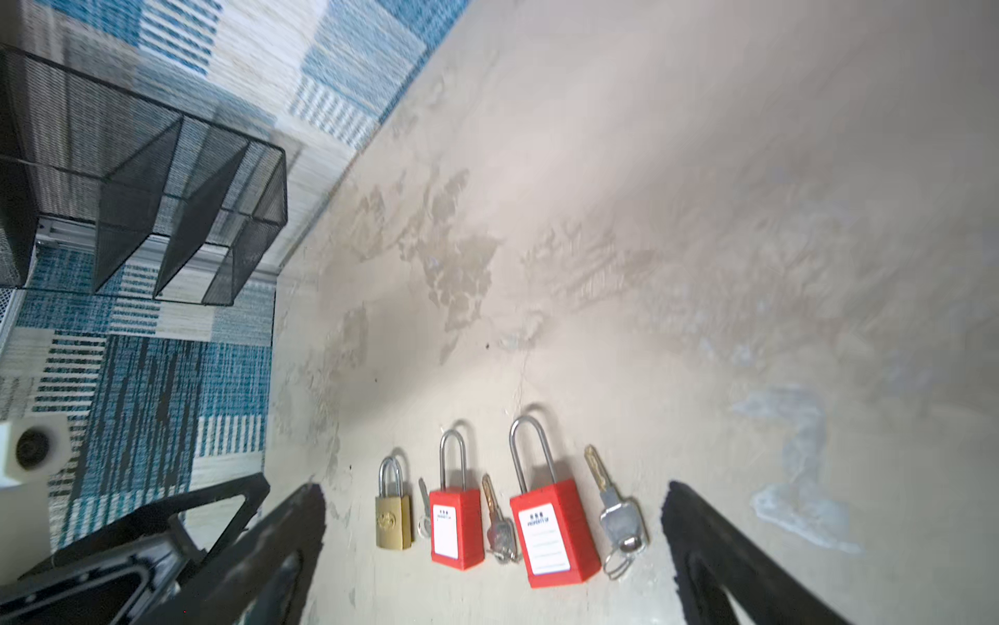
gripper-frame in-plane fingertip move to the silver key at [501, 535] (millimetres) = right: 7, down: 154
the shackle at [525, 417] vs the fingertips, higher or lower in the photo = higher
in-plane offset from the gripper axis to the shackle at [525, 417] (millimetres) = right: 24, down: 85
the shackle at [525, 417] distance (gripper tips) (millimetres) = 151
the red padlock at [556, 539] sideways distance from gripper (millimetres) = right: 36
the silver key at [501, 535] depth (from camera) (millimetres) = 244
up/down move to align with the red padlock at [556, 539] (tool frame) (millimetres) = down: 107
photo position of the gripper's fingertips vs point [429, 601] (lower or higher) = higher
